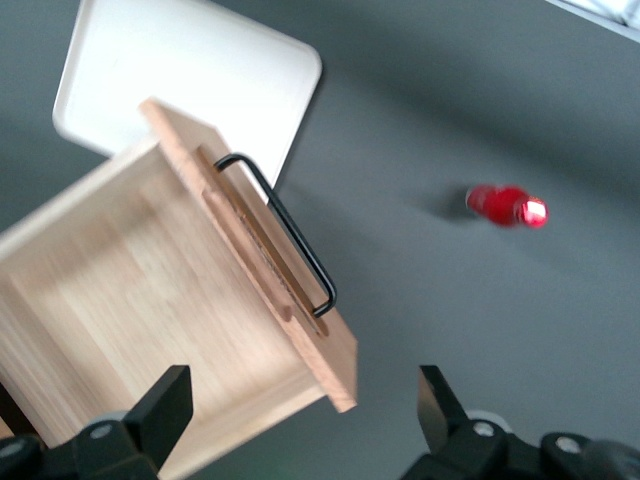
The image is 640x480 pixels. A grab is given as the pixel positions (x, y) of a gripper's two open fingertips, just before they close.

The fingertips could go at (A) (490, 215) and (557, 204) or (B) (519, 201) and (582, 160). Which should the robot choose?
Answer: A

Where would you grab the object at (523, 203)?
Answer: [[500, 228], [540, 187]]

